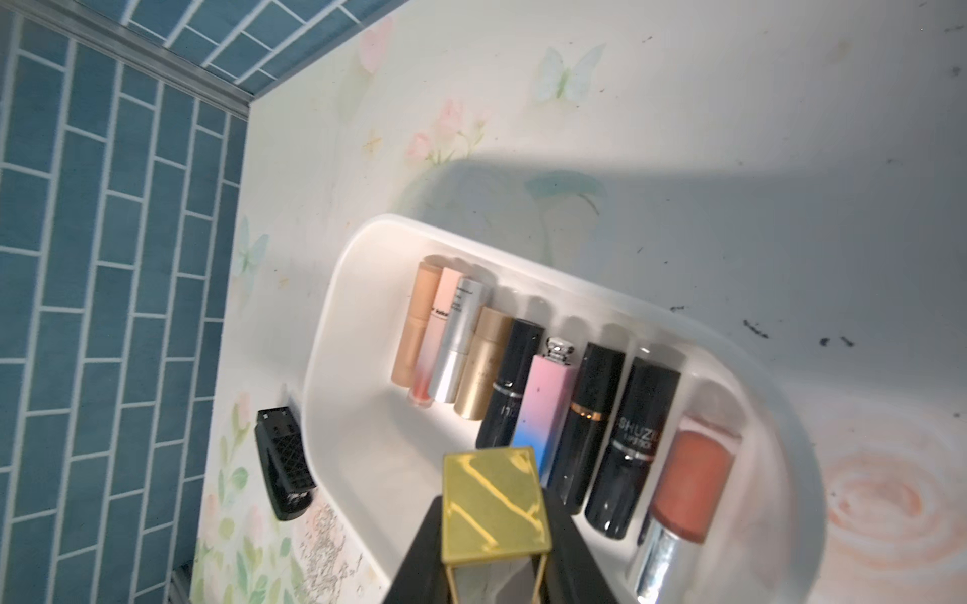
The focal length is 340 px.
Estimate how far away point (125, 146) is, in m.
0.464
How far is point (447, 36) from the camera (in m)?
0.284
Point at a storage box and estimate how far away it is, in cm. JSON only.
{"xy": [355, 313], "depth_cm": 23.4}
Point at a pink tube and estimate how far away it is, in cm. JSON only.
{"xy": [439, 317], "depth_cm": 23.0}
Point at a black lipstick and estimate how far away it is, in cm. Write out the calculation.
Position in the image: (636, 445)
Endpoints: (603, 531), (659, 364)
Size in pixels = sqrt((659 - 603)^2 + (531 - 364)^2) = 176 px
Physical size ≈ 7.6 cm
Distance from the camera = focal length * physical size / size in pixels = 340 * 7.6 / 176 = 14.7 cm
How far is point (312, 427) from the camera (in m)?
0.230
